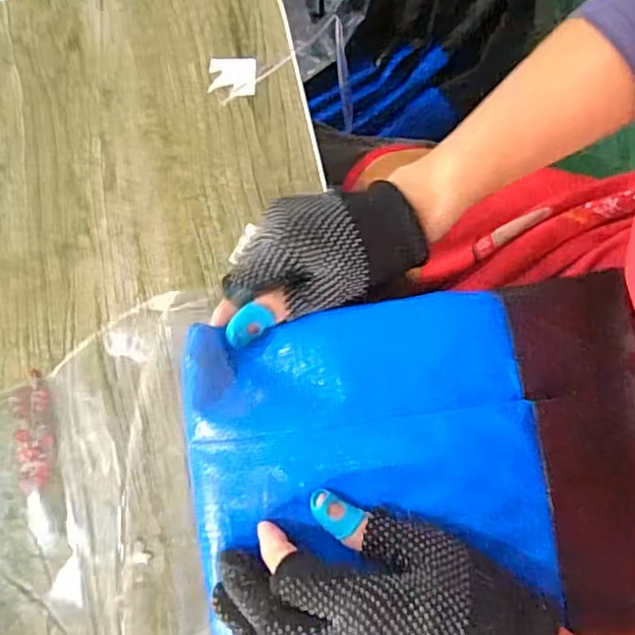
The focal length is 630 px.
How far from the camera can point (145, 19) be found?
475 mm

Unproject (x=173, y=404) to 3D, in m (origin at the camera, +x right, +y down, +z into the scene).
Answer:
(-0.091, 0.055, 0.405)

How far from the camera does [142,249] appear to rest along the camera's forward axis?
43.3 cm

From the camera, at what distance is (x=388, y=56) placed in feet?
2.694

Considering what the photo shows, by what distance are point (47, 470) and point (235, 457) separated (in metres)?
0.148

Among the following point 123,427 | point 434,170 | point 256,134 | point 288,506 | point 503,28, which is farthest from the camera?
point 503,28

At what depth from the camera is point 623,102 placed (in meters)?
0.354

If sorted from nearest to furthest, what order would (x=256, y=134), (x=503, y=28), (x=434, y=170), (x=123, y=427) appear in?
(x=434, y=170) → (x=123, y=427) → (x=256, y=134) → (x=503, y=28)

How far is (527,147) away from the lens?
1.172 ft

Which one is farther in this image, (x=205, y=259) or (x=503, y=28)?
(x=503, y=28)

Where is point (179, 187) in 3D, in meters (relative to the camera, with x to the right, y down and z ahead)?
(-0.096, -0.091, 0.440)

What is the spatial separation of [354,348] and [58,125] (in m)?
0.286

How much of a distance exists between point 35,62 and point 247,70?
0.521ft

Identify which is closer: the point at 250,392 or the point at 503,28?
the point at 250,392

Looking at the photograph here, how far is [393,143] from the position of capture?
1.638 ft

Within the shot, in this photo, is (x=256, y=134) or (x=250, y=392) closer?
(x=250, y=392)

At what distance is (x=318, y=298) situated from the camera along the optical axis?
345 millimetres

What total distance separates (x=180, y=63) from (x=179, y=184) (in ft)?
0.317

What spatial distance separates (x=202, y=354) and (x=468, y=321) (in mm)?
144

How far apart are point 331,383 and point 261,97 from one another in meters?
0.235

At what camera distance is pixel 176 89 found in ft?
1.502

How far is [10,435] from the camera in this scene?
40.9cm

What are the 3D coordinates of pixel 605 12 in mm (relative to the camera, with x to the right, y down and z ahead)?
(168, -178, 356)
